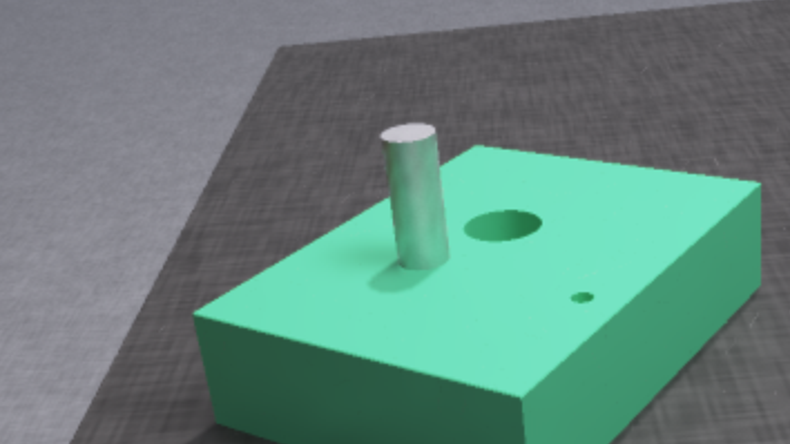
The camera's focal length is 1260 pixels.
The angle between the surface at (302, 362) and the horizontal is 90°.
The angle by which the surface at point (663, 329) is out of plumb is 0°.
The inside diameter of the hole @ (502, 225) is 0.033 m.
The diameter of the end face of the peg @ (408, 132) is 0.021 m.
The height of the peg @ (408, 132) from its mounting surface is 0.053 m.
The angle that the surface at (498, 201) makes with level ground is 2°.
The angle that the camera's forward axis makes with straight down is 68°.
